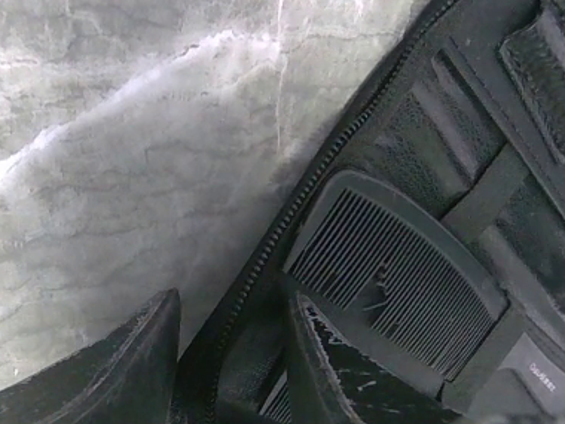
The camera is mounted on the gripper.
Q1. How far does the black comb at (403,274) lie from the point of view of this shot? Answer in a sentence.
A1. The camera is 17.5 cm from the black comb at (403,274).

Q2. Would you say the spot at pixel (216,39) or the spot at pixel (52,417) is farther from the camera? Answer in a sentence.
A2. The more distant is the spot at pixel (216,39).

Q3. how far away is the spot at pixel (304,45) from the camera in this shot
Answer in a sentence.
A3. The spot at pixel (304,45) sits about 13.7 cm away.

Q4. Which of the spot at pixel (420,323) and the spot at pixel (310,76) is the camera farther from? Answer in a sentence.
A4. That's the spot at pixel (420,323).

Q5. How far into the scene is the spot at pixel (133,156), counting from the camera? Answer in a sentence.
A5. The spot at pixel (133,156) sits about 12.9 cm away.

